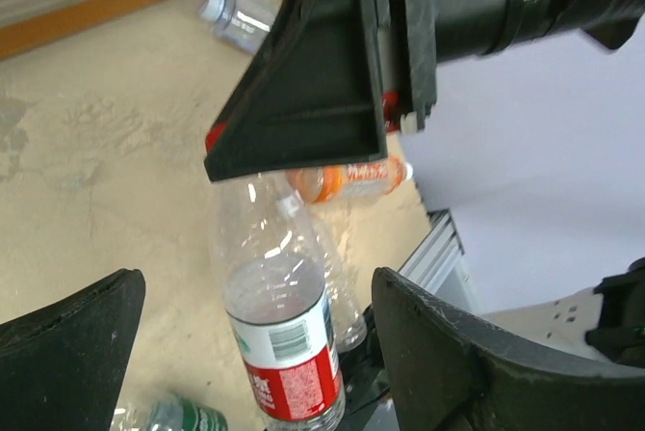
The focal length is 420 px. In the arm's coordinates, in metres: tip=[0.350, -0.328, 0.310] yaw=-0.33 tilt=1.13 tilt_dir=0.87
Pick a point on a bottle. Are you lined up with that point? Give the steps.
Bottle: at (267, 258)
Going straight down, the gripper lands at: (69, 272)
Error right in the picture ≈ 0.050 m
Error up in the picture ≈ 0.008 m
Picture right, in the arm's axes = (cos(yaw), sin(yaw)) = (cos(-0.33), sin(-0.33)) = (0.946, -0.324)
Picture up, in the arm's axes = (-sin(yaw), cos(yaw)) = (0.324, 0.946)
Move = error right × picture right + error up × picture up = 0.050 × (0.946, -0.324) + 0.008 × (0.324, 0.946) = (0.050, -0.009) m
New position = tip + move = (0.350, -0.328) + (0.050, -0.009) = (0.400, -0.337) m
Distance to move = √(0.050² + (-0.009)²) = 0.051 m
Lined up (within 0.02 m)? 0.051 ≥ 0.02, so no
